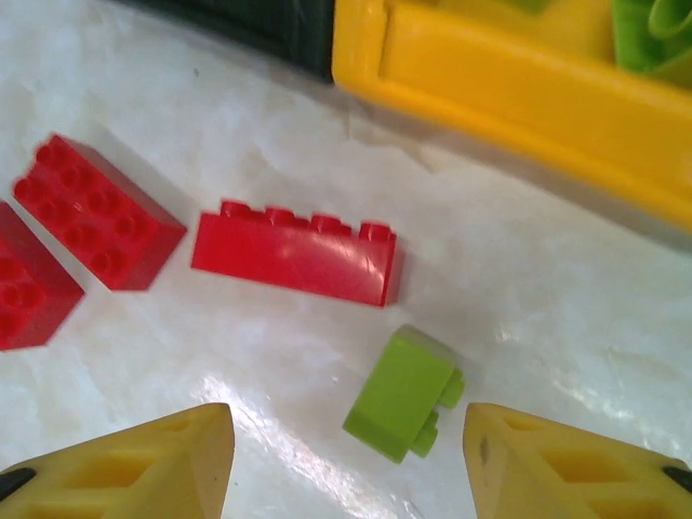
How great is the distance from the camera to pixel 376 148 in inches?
6.14

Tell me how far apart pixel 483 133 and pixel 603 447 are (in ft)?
0.27

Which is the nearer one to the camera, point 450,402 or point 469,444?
point 469,444

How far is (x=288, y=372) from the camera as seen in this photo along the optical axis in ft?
0.52

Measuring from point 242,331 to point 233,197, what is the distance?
0.05 metres

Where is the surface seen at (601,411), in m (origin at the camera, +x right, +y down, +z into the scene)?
(0.081, 0.047, 0.134)

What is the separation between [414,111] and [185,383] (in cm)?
13.2

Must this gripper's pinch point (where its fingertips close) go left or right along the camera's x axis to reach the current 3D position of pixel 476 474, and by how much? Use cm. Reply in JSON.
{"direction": "right", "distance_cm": 2.6}

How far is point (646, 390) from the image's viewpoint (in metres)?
0.13

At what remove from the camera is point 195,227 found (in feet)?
0.56

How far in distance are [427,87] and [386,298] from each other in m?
0.06

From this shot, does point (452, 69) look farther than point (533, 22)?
No

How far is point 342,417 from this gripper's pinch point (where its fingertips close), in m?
0.06

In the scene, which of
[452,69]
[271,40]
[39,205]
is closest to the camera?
[452,69]

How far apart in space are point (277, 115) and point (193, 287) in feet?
0.25

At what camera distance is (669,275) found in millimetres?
132

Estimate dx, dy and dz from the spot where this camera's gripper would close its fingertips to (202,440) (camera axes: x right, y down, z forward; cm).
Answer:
(-2.6, -0.4, -1.8)

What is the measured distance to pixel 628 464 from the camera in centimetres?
6.4

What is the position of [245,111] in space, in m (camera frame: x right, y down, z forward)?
(-0.040, -0.061, 0.169)

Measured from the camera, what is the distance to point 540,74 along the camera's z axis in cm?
10.3

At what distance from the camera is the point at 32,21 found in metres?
0.20

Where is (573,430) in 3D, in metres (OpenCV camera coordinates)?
(0.041, 0.030, 0.076)

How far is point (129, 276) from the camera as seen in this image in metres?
0.16

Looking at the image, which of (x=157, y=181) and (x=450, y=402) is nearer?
(x=450, y=402)

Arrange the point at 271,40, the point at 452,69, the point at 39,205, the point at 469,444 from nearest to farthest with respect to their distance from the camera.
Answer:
the point at 469,444 → the point at 452,69 → the point at 271,40 → the point at 39,205

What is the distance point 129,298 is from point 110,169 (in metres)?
0.05

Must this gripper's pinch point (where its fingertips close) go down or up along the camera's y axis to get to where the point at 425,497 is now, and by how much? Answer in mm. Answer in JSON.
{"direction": "down", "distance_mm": 45}
